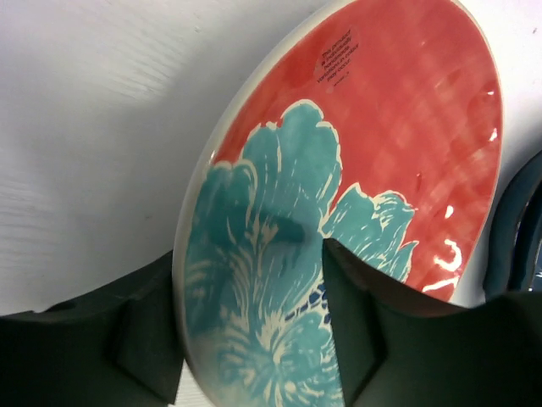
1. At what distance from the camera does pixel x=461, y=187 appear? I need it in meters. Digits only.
0.209
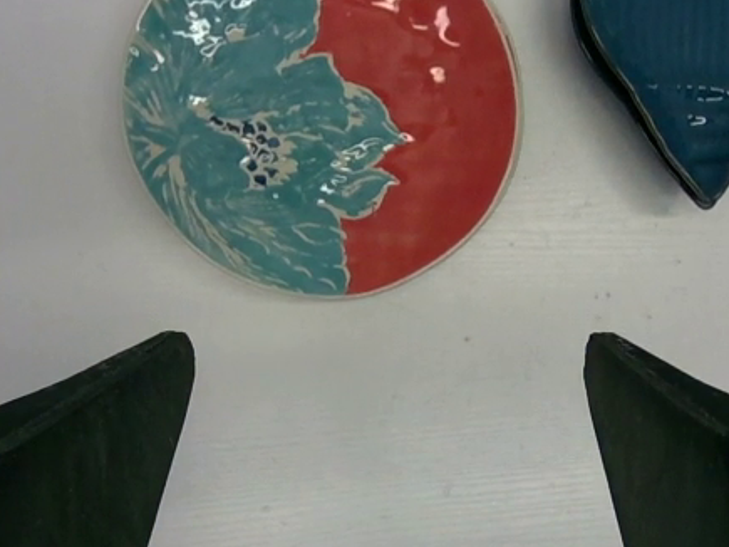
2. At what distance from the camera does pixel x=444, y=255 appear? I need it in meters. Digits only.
0.368
